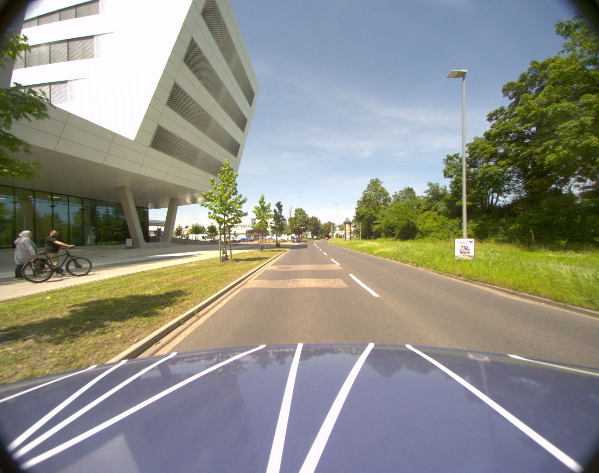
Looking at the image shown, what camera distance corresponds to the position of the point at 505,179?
25.4 m

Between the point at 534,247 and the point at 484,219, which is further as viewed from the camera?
the point at 484,219

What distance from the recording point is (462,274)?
763 cm

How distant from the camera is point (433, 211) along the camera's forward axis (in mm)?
35990

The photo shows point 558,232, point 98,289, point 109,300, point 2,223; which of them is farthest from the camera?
point 558,232

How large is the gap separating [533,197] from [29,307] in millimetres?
33633

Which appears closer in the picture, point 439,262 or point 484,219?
point 439,262

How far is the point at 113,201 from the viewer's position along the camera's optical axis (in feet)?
91.8

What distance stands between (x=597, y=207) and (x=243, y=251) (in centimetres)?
2818

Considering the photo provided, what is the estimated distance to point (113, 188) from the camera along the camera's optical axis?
2263 centimetres

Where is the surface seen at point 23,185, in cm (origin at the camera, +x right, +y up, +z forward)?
(-389, 75, 295)

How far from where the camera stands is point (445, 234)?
28.8 m

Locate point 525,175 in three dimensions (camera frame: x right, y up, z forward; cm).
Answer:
(2186, 614, 2049)

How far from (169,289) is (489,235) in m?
28.5

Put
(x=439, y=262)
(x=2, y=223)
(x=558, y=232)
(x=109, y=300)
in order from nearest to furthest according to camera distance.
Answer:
(x=2, y=223), (x=109, y=300), (x=439, y=262), (x=558, y=232)

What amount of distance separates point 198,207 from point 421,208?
40504 millimetres

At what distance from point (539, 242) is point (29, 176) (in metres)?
27.8

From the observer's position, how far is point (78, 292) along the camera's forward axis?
5.93m

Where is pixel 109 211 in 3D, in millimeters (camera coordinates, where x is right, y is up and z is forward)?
(-25379, 3614, 27916)

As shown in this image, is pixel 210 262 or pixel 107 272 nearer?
pixel 107 272

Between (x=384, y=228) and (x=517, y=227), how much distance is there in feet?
108

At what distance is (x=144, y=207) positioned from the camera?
3345 centimetres

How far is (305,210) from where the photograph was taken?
6740 centimetres
